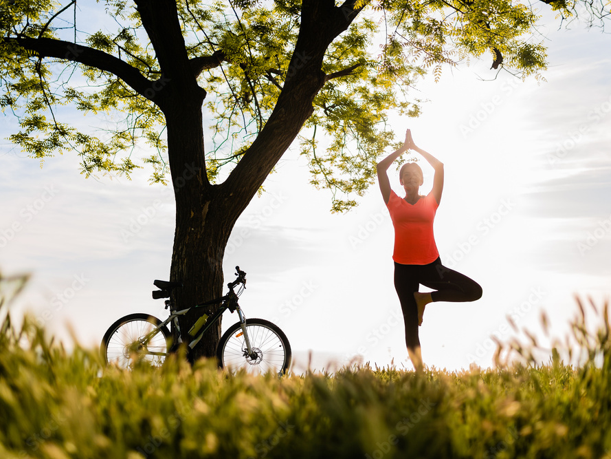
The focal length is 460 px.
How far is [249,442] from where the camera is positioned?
224 centimetres

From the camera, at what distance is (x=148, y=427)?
2.42 m

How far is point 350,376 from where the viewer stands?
2.90 m

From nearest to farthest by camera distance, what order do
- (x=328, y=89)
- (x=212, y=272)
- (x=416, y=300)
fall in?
(x=416, y=300), (x=212, y=272), (x=328, y=89)

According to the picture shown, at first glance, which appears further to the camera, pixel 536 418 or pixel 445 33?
pixel 445 33

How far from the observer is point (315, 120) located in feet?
37.5

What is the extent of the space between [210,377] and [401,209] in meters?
3.73

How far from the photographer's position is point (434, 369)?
22.4 ft

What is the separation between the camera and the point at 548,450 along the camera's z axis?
2.41 meters

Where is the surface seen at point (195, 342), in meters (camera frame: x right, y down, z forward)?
(-1.54, 1.58, 6.52)

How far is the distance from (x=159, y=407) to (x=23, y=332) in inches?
58.0

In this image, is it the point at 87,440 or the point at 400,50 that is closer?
the point at 87,440

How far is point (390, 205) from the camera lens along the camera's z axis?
6.19 m

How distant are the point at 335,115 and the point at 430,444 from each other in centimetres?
899

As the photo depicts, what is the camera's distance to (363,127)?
35.5ft

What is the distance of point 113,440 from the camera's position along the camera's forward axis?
2380mm

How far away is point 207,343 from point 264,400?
4.72 metres

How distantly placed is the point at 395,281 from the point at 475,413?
11.3 feet

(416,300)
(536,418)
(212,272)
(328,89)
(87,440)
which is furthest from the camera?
(328,89)

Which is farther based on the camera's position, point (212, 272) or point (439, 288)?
point (212, 272)

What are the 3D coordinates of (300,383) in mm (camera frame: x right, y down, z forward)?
(-47, 1533, 4630)

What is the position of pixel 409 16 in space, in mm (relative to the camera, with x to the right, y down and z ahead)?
(1795, -3648, 7960)

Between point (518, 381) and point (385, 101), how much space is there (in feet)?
29.7
